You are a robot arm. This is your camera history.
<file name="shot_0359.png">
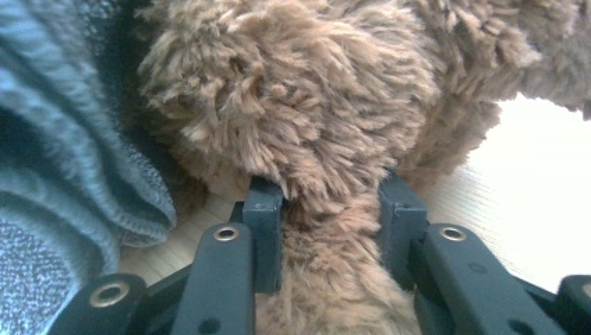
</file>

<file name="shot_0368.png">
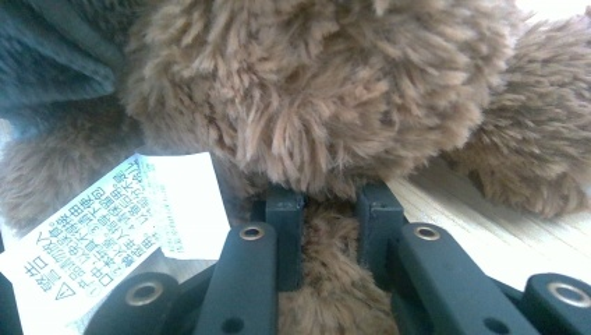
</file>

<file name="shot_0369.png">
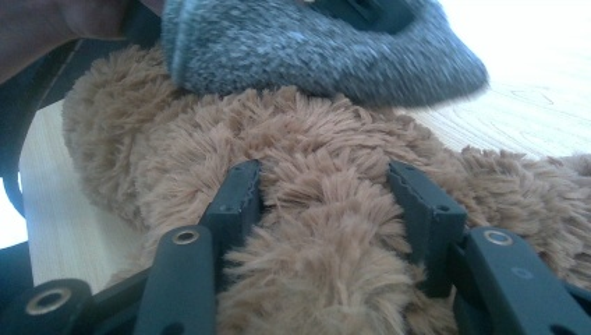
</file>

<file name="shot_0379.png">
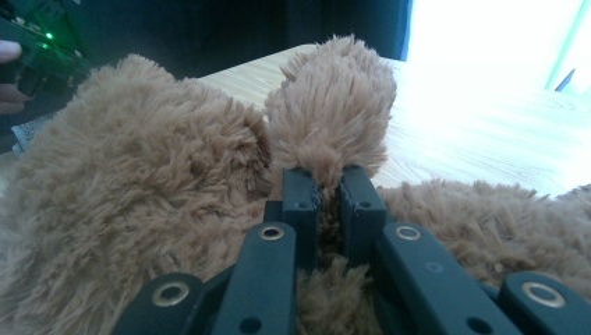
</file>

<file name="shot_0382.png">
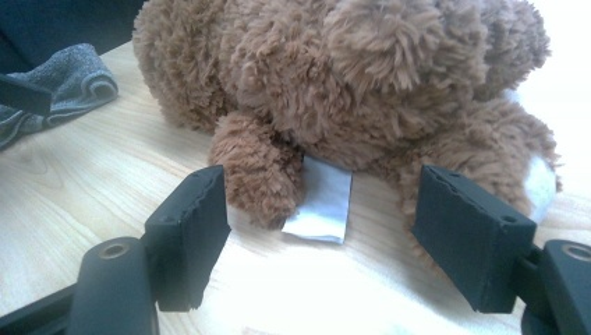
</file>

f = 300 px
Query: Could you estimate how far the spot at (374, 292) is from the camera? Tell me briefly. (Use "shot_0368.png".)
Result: It's about 8.3 cm away.
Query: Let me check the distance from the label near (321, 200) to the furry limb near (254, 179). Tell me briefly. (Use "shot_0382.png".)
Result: Estimated: 4.4 cm.
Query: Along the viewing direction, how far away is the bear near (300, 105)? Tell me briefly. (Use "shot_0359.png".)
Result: Estimated at 7.4 cm.
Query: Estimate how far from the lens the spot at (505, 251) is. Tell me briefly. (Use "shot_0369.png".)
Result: It's about 6.1 cm away.
